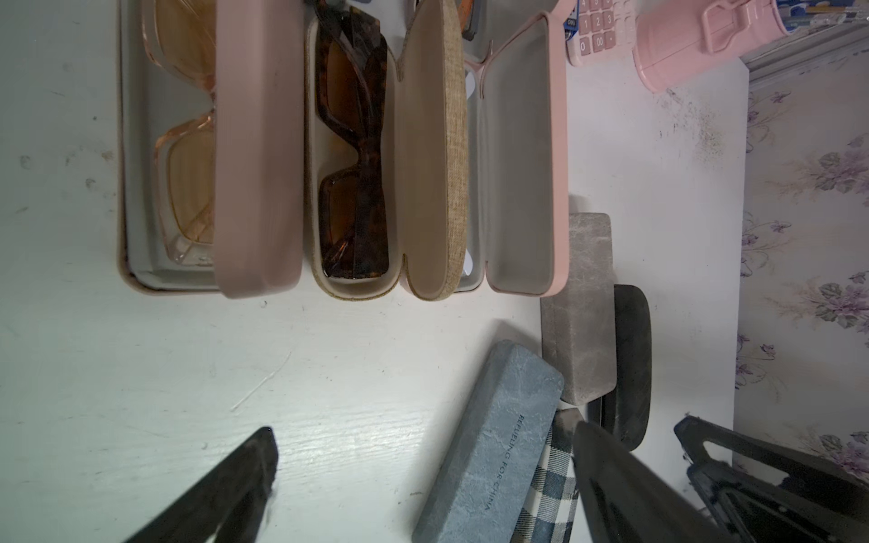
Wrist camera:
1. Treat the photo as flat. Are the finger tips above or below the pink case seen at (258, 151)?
below
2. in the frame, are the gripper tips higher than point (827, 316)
no
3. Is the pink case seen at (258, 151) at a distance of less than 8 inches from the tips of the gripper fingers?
yes
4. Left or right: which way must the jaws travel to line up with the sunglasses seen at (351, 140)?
left
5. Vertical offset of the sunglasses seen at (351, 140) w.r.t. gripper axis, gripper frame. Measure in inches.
up 2.7 inches
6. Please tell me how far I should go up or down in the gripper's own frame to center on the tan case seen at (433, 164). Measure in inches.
up 2.4 inches
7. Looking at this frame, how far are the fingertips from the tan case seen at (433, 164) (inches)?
~5.0 inches
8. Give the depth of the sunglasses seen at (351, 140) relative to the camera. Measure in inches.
~7.3 inches
